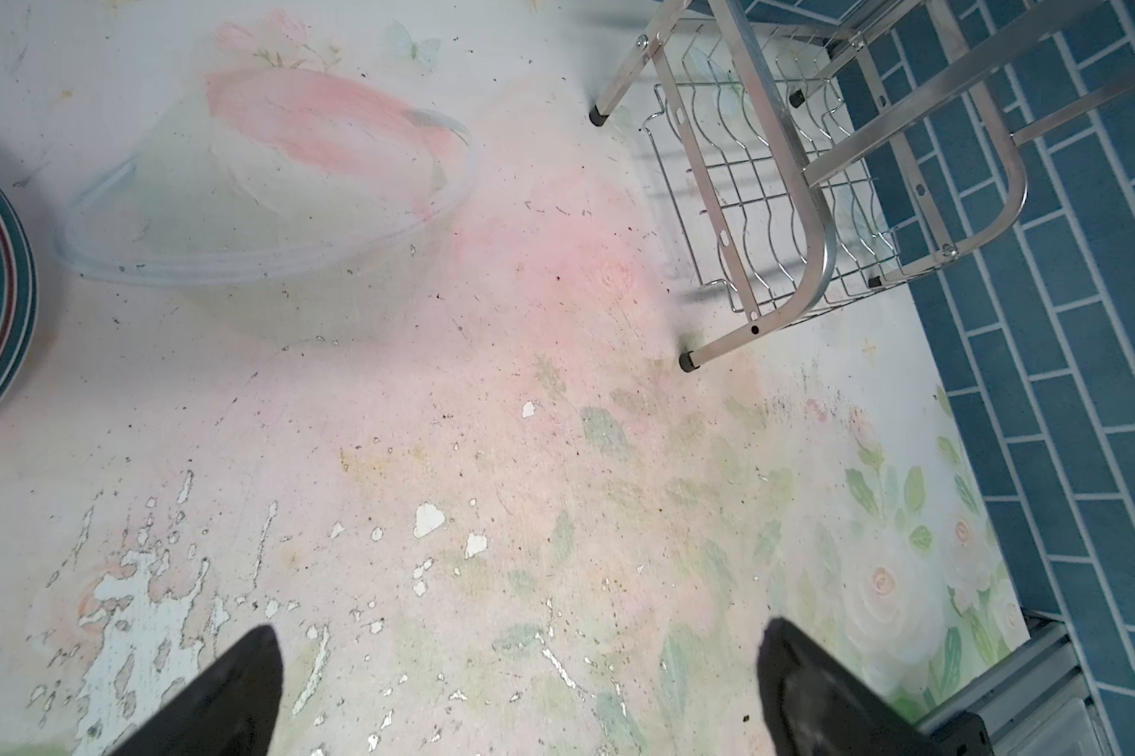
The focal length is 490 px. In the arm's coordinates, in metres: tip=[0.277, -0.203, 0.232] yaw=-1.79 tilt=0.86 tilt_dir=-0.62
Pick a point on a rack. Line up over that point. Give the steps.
Rack: pixel (813, 251)
Going straight down, the gripper lands at: (366, 555)
Gap right in the picture ~ 0.226 m
Gap up in the picture ~ 0.162 m
Picture right, in the arm's axes = (cos(yaw), sin(yaw)) = (cos(-1.79), sin(-1.79)) = (-0.217, -0.976)
Picture up, in the arm's axes = (-sin(yaw), cos(yaw)) = (0.976, -0.217)
Move = gap right * picture right + gap up * picture up = 0.226 * (-0.217, -0.976) + 0.162 * (0.976, -0.217) = (0.109, -0.256) m
Target = tip + move = (0.277, -0.203) + (0.109, -0.256) = (0.386, -0.459) m
Distance to move = sqrt(0.109**2 + (-0.256)**2) = 0.278 m
Lined up before the move (within 0.02 m)? 0.278 >= 0.02, so no
